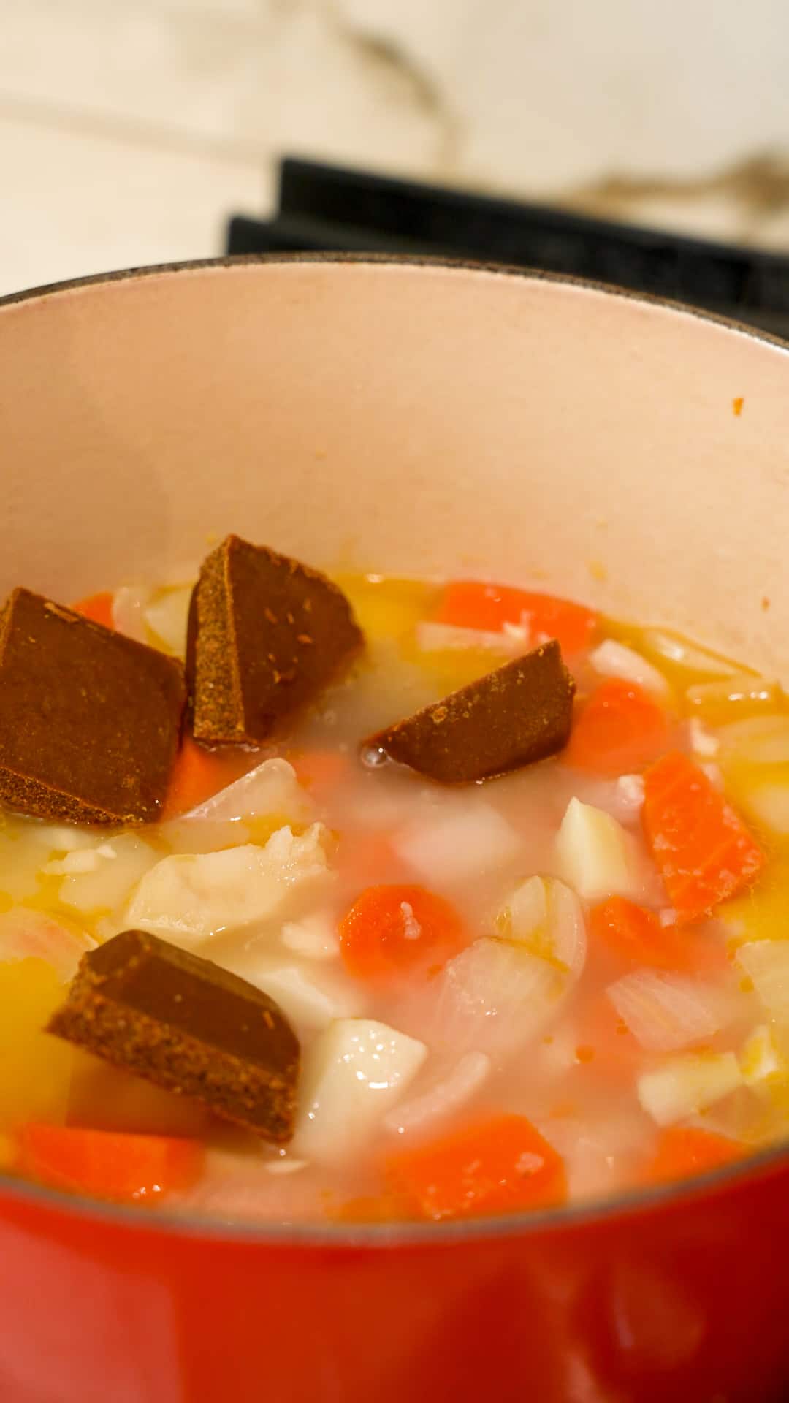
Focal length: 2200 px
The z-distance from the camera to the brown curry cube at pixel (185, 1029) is 0.35 m.
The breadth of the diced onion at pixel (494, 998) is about 0.02 m.
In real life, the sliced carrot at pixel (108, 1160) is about 0.03 m long.
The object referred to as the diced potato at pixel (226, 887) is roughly 0.04 m long.
